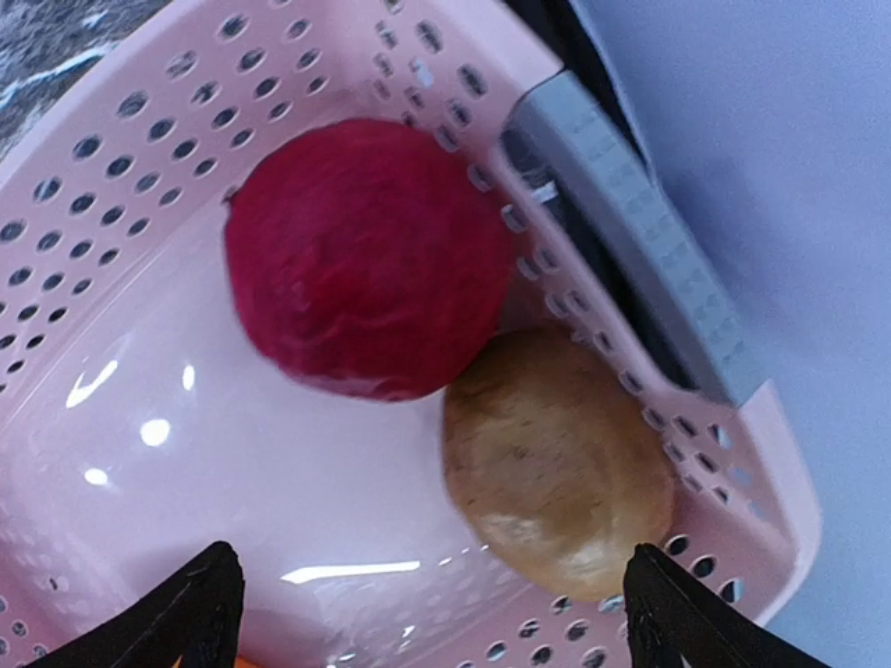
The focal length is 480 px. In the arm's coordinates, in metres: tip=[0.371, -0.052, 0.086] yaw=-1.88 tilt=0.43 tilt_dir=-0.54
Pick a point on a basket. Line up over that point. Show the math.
Basket: pixel (156, 441)
Going straight down, the gripper lands at: (414, 476)
Error right in the picture ≈ -0.097 m
Error up in the picture ≈ 0.010 m
Picture right, in the arm's axes = (cos(yaw), sin(yaw)) = (cos(-1.88), sin(-1.88)) = (-0.304, -0.953)
Picture up, in the arm's axes = (-sin(yaw), cos(yaw)) = (0.953, -0.304)
Move = error right × picture right + error up × picture up = -0.097 × (-0.304, -0.953) + 0.010 × (0.953, -0.304) = (0.039, 0.089) m
Target = tip + move = (0.371, -0.052) + (0.039, 0.089) = (0.410, 0.037) m
Length of the move = √(0.039² + 0.089²) = 0.097 m
Lined up before moving (within 0.02 m)? 0.097 ≥ 0.02, so no
